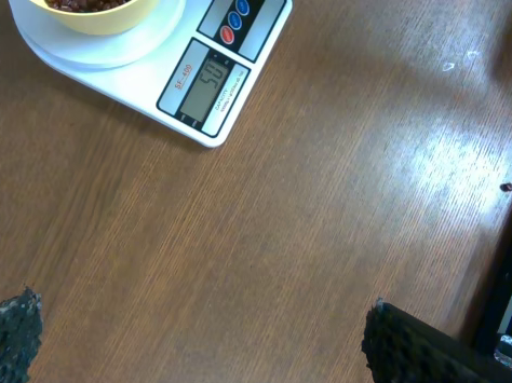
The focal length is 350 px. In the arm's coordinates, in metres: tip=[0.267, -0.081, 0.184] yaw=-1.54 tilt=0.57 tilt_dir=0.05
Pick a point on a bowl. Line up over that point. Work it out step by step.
Bowl: pixel (108, 22)
Spot straight below the gripper: (209, 263)
Offset right in the picture ≈ -0.070 m
Offset up in the picture ≈ 0.167 m
Picture right, in the arm's axes = (cos(yaw), sin(yaw)) = (cos(-1.54), sin(-1.54)) = (0.031, -1.000)
Picture up, in the arm's axes = (-sin(yaw), cos(yaw)) = (1.000, 0.031)
Move = offset right × picture right + offset up × picture up = -0.070 × (0.031, -1.000) + 0.167 × (1.000, 0.031) = (0.165, 0.075) m
Target = tip + move = (0.267, -0.081) + (0.165, 0.075) = (0.432, -0.006) m
Distance to move = √(0.165² + 0.075²) = 0.181 m
Lined up before moving (within 0.02 m)? 0.181 ≥ 0.02, so no
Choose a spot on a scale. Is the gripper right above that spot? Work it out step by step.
Scale: pixel (178, 68)
Spot straight below the gripper: (209, 263)
Offset right in the picture ≈ -0.027 m
Offset up in the picture ≈ 0.159 m
Picture right, in the arm's axes = (cos(yaw), sin(yaw)) = (cos(-1.54), sin(-1.54)) = (0.031, -1.000)
Picture up, in the arm's axes = (-sin(yaw), cos(yaw)) = (1.000, 0.031)
Move = offset right × picture right + offset up × picture up = -0.027 × (0.031, -1.000) + 0.159 × (1.000, 0.031) = (0.158, 0.032) m
Target = tip + move = (0.267, -0.081) + (0.158, 0.032) = (0.425, -0.049) m
Distance to move = √(0.158² + 0.032²) = 0.161 m
Lined up (within 0.02 m)? 0.161 ≥ 0.02, so no
